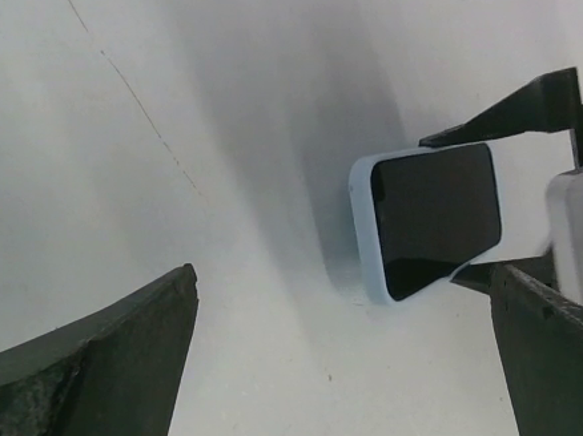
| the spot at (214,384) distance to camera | 22.2 cm |
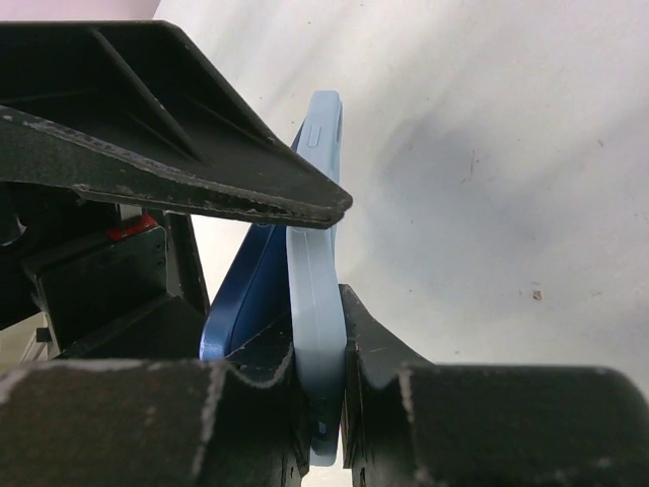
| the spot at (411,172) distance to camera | 21.8 cm |
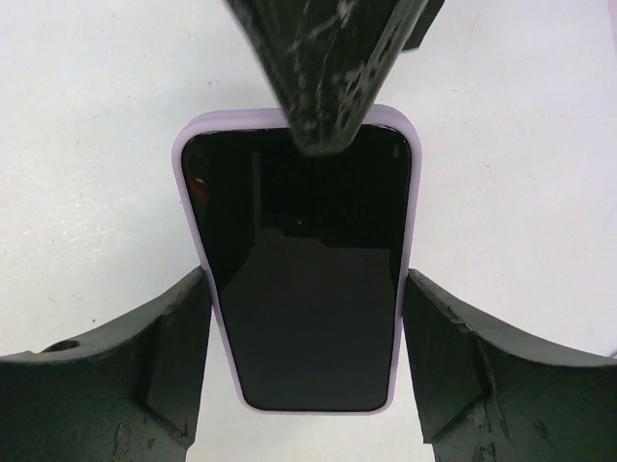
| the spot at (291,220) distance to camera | 11.9 cm |
